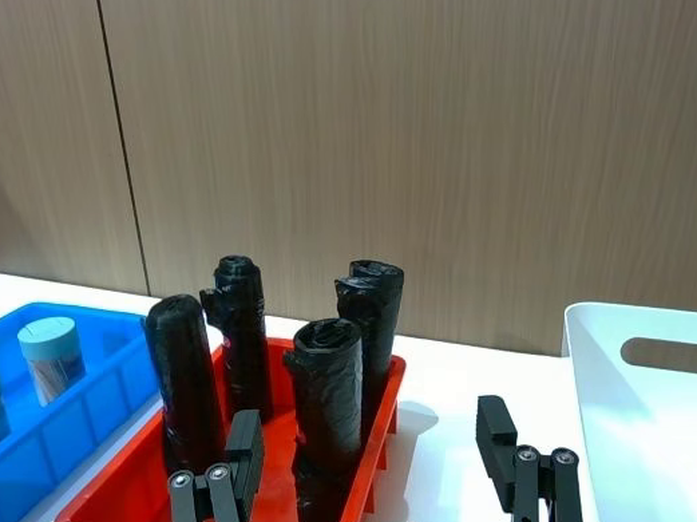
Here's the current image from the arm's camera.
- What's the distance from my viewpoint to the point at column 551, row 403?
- The point at column 551, row 403 has a depth from the camera of 52.2 centimetres.
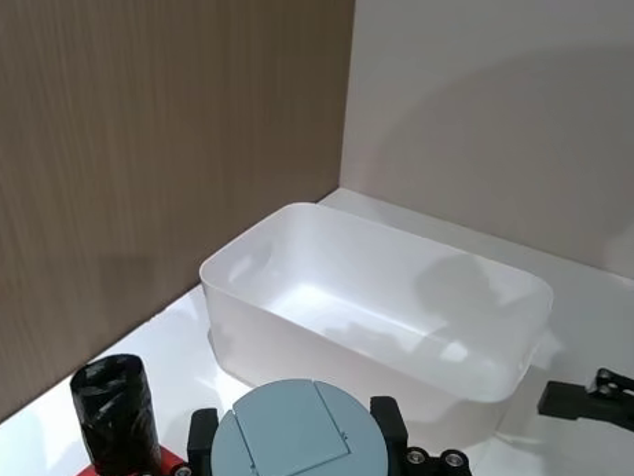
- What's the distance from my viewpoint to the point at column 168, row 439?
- The point at column 168, row 439 has a depth from the camera of 48.8 centimetres.
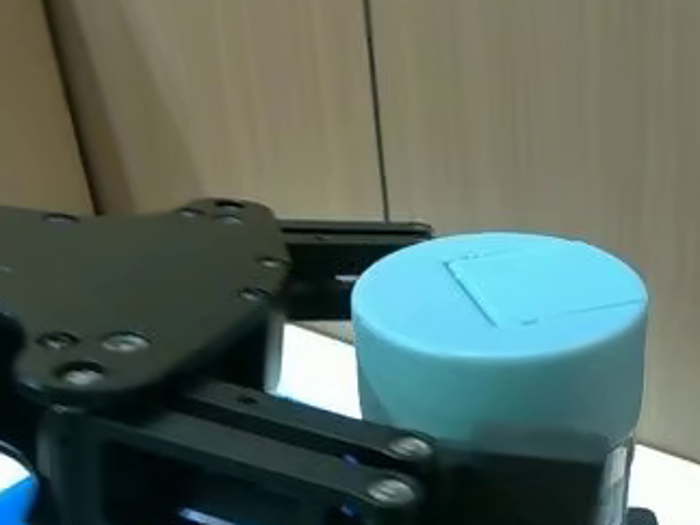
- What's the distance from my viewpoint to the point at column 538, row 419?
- The point at column 538, row 419 has a depth from the camera of 11.2 centimetres.
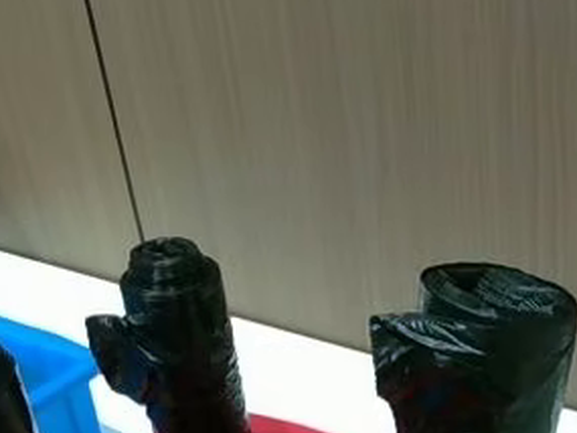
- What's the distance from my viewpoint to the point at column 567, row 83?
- The point at column 567, row 83 has a depth from the camera of 37.9 centimetres.
